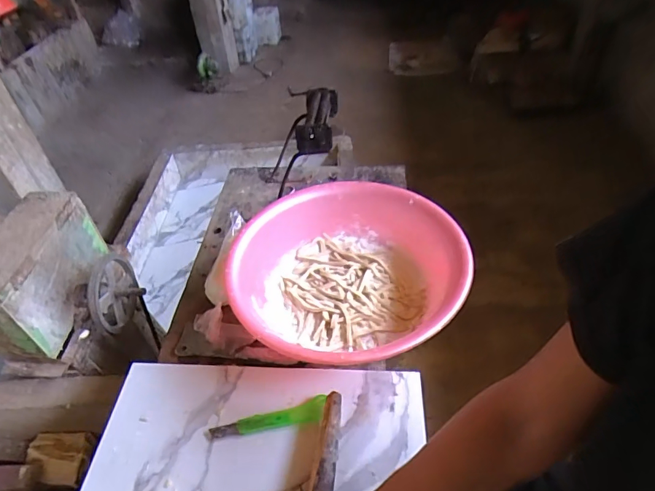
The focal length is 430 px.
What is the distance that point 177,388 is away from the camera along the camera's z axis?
0.73 m

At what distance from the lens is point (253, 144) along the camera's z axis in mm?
2528

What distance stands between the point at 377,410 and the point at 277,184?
26.20 inches

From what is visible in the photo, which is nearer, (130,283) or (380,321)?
(380,321)

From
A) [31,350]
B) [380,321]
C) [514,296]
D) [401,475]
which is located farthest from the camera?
[514,296]

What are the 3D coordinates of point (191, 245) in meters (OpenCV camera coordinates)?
(-0.740, -0.003, 2.316)

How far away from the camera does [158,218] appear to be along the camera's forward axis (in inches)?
91.57

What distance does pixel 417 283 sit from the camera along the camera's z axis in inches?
33.58

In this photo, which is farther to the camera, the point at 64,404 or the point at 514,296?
the point at 514,296

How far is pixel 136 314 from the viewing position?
128.0 centimetres

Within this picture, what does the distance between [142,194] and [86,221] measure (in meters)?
1.21

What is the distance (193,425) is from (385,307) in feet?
1.28

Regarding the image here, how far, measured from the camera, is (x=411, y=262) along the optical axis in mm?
885

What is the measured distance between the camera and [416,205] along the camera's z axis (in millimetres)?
887

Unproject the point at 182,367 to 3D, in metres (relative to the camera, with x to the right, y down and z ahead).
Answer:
(-0.257, 0.217, 0.758)

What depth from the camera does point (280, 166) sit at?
119.2cm

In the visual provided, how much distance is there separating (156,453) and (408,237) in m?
0.60

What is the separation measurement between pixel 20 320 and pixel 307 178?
743 mm

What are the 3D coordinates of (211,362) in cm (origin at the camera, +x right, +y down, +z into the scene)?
(-20.6, 20.7, 76.1)

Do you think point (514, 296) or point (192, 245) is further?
point (192, 245)

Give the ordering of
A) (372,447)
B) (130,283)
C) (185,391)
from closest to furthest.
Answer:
(372,447)
(185,391)
(130,283)

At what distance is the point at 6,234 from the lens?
96.2cm

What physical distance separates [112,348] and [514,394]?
102.9cm
